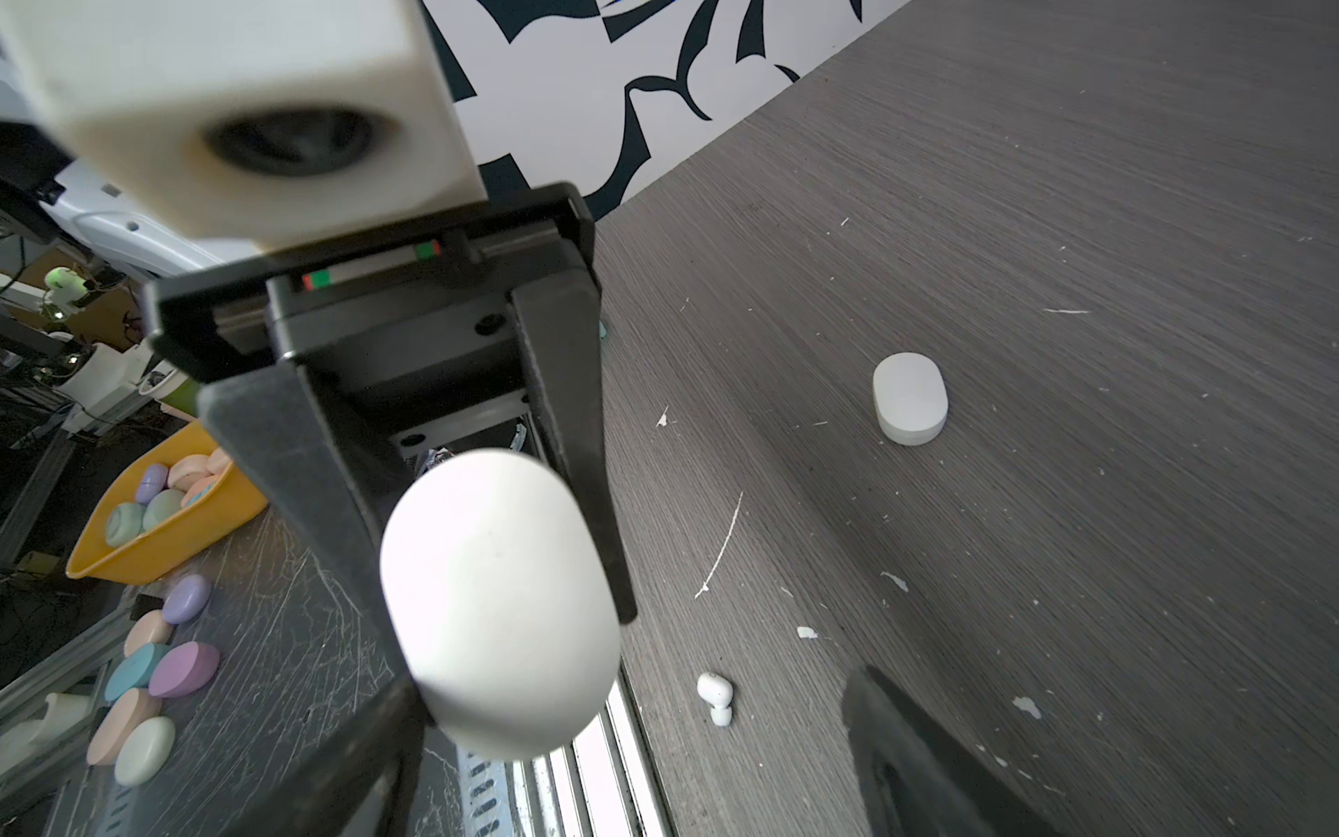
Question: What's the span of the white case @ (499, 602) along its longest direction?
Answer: around 5.8 centimeters

